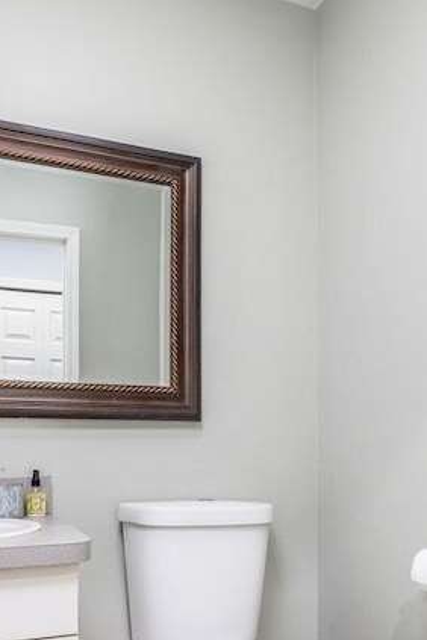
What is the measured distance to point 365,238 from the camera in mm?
2107

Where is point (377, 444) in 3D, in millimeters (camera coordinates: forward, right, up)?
(1947, 464, -355)

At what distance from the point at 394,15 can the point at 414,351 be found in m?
0.92

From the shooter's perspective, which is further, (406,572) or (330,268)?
(330,268)

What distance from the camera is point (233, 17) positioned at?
7.78ft

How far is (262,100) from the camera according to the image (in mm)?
2365

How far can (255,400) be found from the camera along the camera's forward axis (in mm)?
2187

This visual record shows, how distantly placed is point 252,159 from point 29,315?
867 millimetres

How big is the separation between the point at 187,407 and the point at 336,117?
1019mm

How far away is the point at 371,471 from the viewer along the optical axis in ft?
6.43

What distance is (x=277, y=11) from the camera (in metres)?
2.44

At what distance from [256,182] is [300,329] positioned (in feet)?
1.56

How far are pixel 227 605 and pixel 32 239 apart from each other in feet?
3.66

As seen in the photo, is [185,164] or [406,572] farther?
[185,164]

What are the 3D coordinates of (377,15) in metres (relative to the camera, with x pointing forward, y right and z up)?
(2.16, 0.46, 0.83)

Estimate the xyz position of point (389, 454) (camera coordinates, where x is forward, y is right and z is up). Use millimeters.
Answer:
(1891, 486, -374)

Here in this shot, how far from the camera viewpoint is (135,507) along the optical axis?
182 cm

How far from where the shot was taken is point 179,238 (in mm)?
2147

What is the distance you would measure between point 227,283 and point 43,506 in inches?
34.4

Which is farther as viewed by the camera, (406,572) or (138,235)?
(138,235)

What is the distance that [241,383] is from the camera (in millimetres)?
2178
